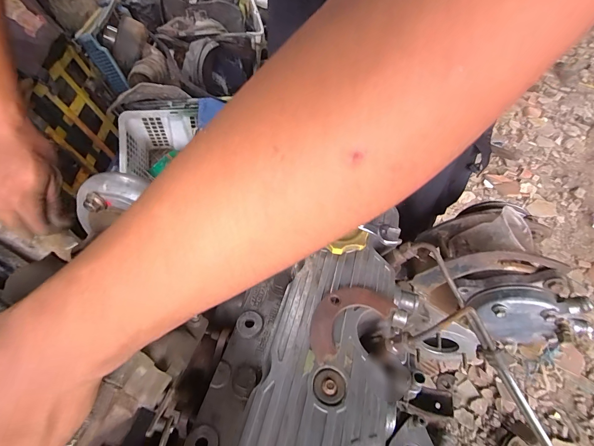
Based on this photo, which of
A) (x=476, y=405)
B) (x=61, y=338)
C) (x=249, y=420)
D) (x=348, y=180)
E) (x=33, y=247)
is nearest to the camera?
(x=348, y=180)

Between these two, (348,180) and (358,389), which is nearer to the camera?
(348,180)

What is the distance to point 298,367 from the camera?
0.245 m

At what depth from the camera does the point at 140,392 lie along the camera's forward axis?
22.6cm

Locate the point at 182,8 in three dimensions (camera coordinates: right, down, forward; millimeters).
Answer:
(-494, -930, 1321)

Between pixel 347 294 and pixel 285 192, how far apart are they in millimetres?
214

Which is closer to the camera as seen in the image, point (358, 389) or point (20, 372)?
point (20, 372)

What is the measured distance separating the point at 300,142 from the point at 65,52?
1.051 metres

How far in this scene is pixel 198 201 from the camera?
10.6 cm

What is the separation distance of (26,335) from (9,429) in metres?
0.049

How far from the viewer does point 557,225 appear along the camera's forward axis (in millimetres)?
1119

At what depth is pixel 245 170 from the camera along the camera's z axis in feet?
0.317

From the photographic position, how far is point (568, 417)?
0.756 m

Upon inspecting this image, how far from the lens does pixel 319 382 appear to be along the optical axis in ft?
0.775

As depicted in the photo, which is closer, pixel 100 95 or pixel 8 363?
pixel 8 363

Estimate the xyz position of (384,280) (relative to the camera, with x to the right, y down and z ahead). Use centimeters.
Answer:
(8.9, 5.8, 31.1)

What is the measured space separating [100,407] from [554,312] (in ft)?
1.573

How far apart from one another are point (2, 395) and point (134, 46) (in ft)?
3.707

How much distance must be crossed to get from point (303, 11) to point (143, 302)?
1.298 ft

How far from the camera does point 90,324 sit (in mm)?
134

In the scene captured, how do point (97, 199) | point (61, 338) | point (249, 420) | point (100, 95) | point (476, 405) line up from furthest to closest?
point (100, 95) > point (476, 405) > point (97, 199) > point (249, 420) > point (61, 338)

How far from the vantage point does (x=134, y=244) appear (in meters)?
0.119

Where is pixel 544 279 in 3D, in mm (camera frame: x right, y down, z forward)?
(314, 71, 386)
